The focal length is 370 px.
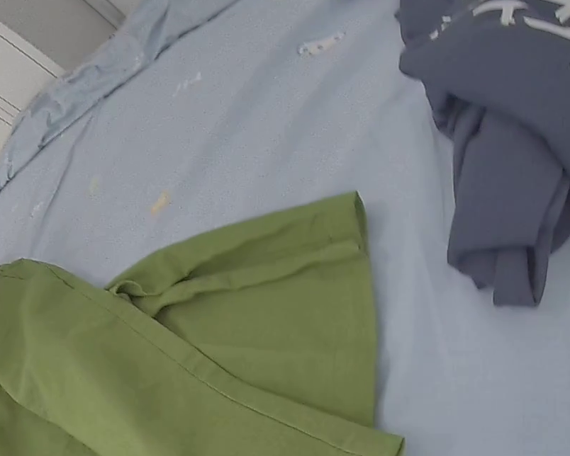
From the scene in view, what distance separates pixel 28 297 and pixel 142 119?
0.338m

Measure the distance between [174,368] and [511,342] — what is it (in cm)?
18.8

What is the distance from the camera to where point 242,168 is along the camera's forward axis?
1.103 ft

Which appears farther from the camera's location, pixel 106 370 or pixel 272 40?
pixel 272 40

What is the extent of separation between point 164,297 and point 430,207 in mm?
195

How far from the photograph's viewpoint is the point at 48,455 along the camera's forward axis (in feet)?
0.743

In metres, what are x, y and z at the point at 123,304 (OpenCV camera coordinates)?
(-0.127, 0.057, 0.269)

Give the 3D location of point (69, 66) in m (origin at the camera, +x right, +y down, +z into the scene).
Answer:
(-0.785, -0.689, 1.298)

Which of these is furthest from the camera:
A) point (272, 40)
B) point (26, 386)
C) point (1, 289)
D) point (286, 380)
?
point (272, 40)

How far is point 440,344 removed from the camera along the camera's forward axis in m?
0.176

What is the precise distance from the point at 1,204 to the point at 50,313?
890mm

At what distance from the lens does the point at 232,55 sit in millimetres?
501

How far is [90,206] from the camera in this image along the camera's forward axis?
0.483 m

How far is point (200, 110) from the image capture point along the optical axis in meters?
0.452

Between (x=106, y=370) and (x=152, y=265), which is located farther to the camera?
(x=152, y=265)

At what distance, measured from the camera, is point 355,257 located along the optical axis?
220 mm

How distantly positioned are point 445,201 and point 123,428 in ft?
0.762

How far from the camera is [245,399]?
0.180 metres

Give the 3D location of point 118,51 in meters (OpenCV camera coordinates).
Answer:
(-0.331, -0.406, 0.750)

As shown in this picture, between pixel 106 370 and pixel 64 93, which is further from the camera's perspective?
pixel 64 93

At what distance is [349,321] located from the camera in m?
0.200

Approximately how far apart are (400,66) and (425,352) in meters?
0.176

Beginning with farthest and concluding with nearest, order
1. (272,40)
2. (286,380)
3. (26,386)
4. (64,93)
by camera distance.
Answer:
(64,93) > (272,40) > (26,386) > (286,380)
